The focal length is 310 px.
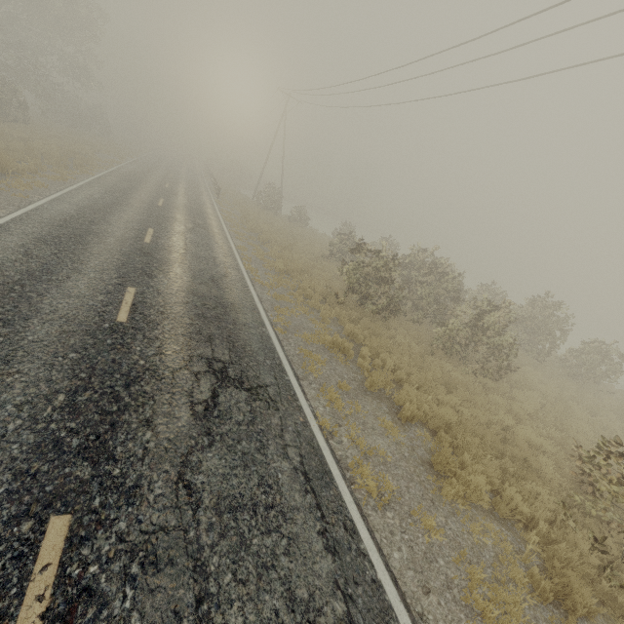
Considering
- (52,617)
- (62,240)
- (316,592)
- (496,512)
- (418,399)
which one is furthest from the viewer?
(62,240)

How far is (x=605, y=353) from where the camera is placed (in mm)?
16719

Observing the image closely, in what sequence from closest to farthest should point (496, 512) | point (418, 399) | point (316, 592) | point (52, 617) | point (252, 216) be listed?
point (52, 617), point (316, 592), point (496, 512), point (418, 399), point (252, 216)

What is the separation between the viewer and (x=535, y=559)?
5391mm

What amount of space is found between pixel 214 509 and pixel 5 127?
29.1 m

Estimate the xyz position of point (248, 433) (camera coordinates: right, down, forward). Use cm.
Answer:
(-106, 202, 519)

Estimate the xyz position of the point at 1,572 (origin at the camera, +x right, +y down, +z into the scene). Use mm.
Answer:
(-2708, 2274, 2721)

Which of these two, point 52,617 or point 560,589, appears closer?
point 52,617

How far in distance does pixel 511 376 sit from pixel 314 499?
42.1 feet

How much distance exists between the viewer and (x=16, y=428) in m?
3.85

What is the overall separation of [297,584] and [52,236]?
10.6 meters

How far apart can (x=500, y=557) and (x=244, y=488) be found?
14.3 ft

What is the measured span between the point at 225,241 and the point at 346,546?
569 inches

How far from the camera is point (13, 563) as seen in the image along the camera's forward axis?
110 inches

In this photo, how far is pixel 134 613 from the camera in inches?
110

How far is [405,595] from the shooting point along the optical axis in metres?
4.01

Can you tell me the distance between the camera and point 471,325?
12109mm

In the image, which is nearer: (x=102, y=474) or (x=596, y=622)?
(x=102, y=474)

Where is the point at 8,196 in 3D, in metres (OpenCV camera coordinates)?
(-10.88, -4.14, 11.18)

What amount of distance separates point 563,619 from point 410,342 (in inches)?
349

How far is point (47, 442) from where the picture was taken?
151 inches

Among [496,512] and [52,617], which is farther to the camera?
[496,512]

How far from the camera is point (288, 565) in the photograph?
3.64 meters
